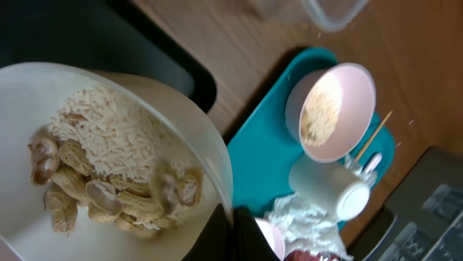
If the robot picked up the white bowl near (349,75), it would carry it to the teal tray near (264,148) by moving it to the left in the frame.
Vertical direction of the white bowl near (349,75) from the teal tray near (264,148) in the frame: up
